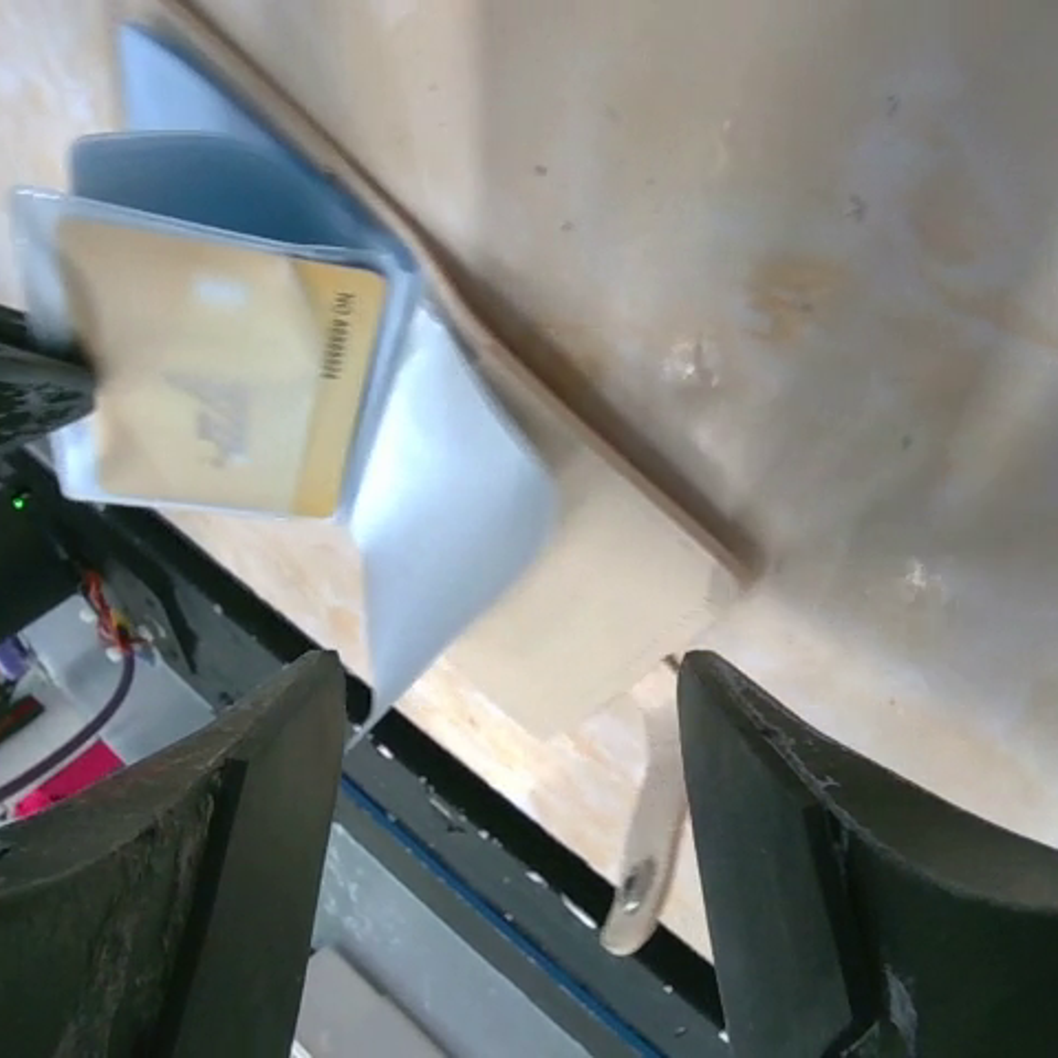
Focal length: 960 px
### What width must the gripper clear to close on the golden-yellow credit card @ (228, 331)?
approx. 51 mm

